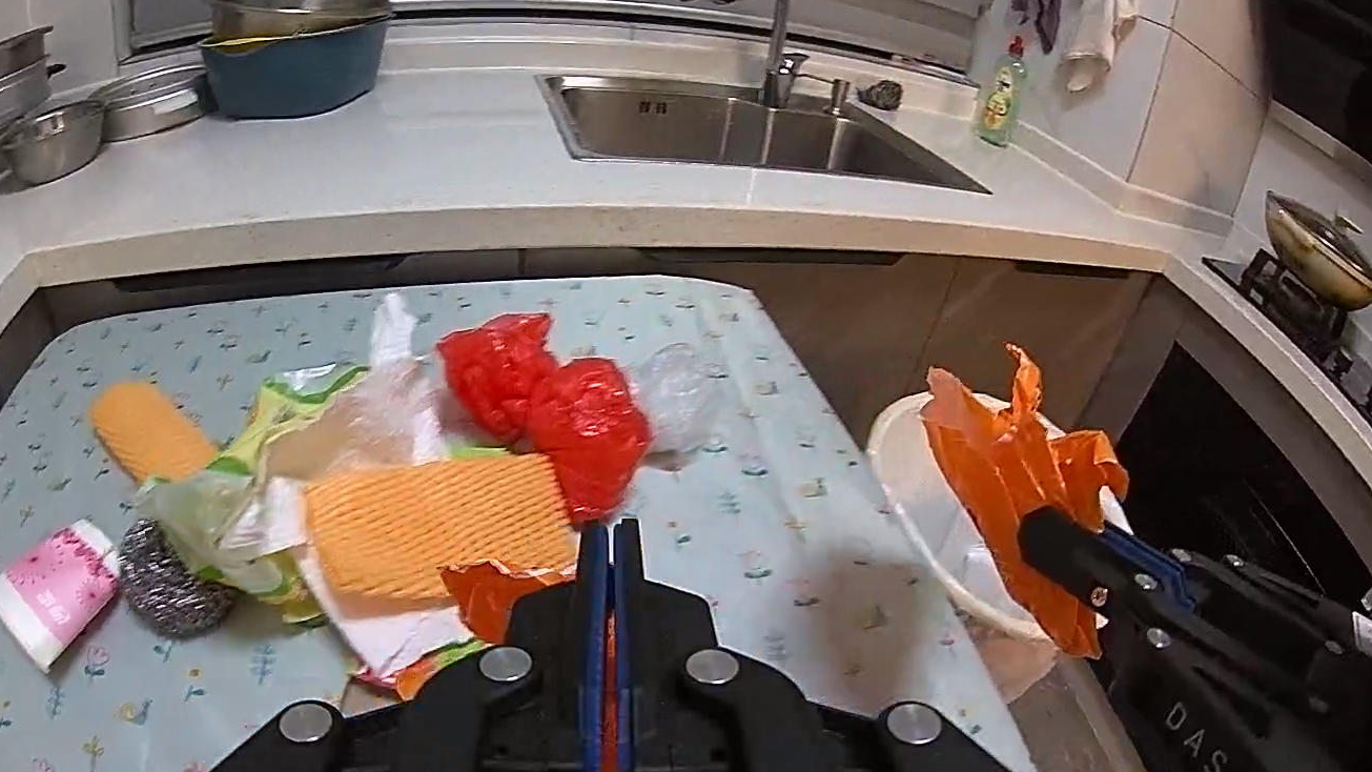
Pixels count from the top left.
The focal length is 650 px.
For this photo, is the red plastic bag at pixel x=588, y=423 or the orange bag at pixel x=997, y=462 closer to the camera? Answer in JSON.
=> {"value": "orange bag"}
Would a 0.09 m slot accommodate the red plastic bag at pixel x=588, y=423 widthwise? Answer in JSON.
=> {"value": true}
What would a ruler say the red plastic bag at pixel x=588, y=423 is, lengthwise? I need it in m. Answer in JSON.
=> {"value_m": 0.076}
